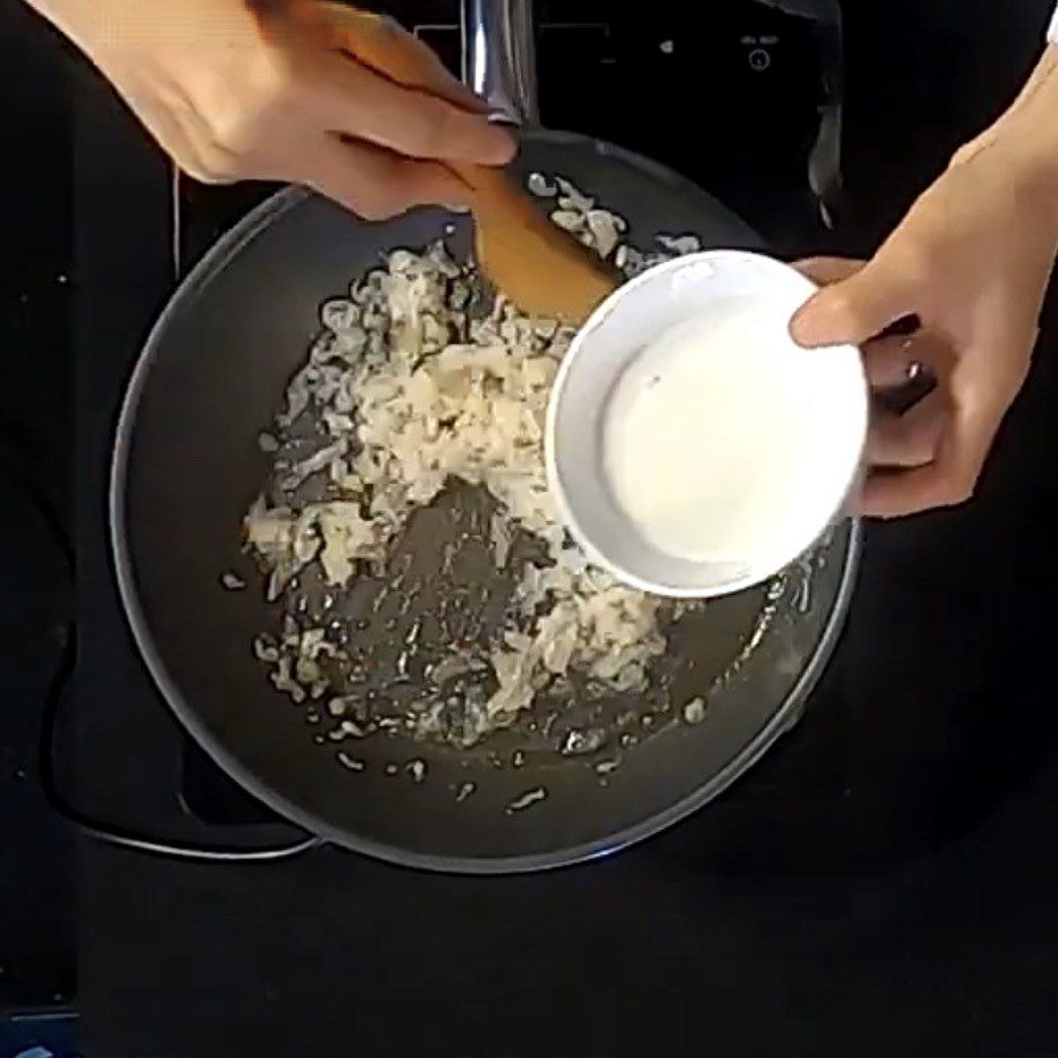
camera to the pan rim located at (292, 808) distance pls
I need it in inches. 42.0 inches
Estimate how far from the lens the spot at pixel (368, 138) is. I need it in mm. 913 millimeters
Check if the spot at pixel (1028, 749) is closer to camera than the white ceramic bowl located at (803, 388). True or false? false
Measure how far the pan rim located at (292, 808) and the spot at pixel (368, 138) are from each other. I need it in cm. 26.9 centimeters
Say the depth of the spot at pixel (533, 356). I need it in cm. 111.3 centimeters
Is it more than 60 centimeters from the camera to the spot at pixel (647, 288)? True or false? true
